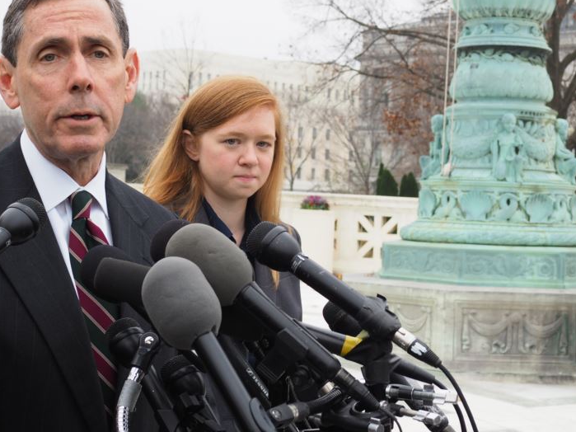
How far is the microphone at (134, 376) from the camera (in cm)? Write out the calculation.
Edges: (151, 333), (118, 431)
True size across the line of sight ≈ 17.4 cm
Size in pixels = √((151 - 118)² + (431 - 333)²) = 103 px
Focal length ≈ 1110 px
Distance = focal length · true size / size in pixels = 1110 · 17.4 / 103 = 187.5 cm
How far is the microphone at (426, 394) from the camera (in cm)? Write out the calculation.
Edges: (385, 391), (458, 398)
True size across the line of sight ≈ 14.4 cm
Size in pixels = √((458 - 385)² + (398 - 391)²) = 73 px
Distance = focal length · true size / size in pixels = 1110 · 14.4 / 73 = 219.0 cm
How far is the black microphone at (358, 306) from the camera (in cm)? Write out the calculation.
Edges: (249, 235), (441, 360)
True size across the line of sight ≈ 42.8 cm
Size in pixels = √((441 - 249)² + (360 - 235)²) = 229 px
Distance = focal length · true size / size in pixels = 1110 · 42.8 / 229 = 207.5 cm
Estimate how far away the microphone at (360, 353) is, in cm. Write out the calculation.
Edges: (309, 324), (430, 384)
True size across the line of sight ≈ 26.4 cm
Size in pixels = √((430 - 309)² + (384 - 324)²) = 135 px
Distance = focal length · true size / size in pixels = 1110 · 26.4 / 135 = 217.1 cm
